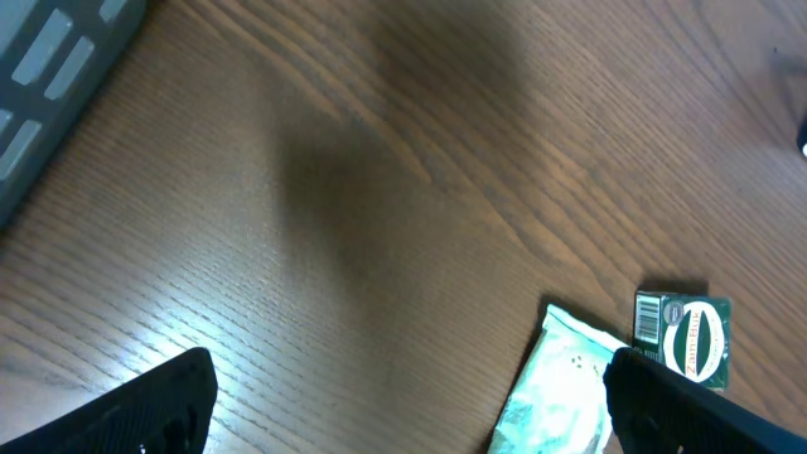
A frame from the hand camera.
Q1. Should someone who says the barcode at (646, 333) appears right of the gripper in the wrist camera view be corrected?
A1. No

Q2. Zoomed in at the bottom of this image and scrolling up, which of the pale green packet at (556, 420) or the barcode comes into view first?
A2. The pale green packet

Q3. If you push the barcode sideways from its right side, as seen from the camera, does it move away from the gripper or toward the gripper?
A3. Toward the gripper

